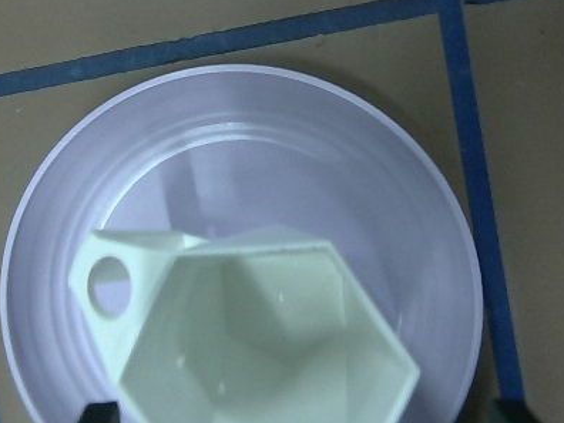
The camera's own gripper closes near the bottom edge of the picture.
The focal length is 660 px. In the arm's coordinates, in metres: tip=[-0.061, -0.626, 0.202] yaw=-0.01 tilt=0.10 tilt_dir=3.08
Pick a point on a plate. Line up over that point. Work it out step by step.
Plate: at (220, 151)
Where the gripper would land: (315, 264)
Offset right in the image ≈ -0.044 m
Offset up in the image ≈ 0.054 m
Image right, in the arm's axes = (cos(yaw), sin(yaw)) = (cos(-0.01), sin(-0.01)) = (1.000, -0.010)
Image up, in the arm's axes = (-sin(yaw), cos(yaw)) = (0.010, 1.000)
Move = offset right * image right + offset up * image up = -0.044 * (1.000, -0.010) + 0.054 * (0.010, 1.000) = (-0.043, 0.054) m
Goal = tip + move = (-0.061, -0.626) + (-0.043, 0.054) = (-0.104, -0.572) m
Length of the move = sqrt((-0.043)^2 + 0.054^2) = 0.069 m
Already lined up (within 0.02 m)? 0.069 >= 0.02, so no
